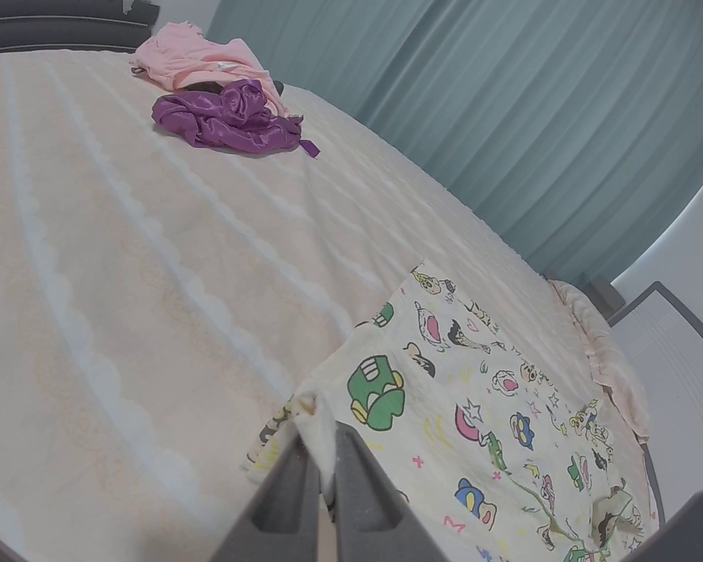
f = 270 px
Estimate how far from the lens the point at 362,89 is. 139.4 cm.
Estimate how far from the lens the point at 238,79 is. 39.6 cm.
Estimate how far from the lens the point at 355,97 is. 142.8 cm.
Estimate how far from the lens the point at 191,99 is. 26.5 cm.
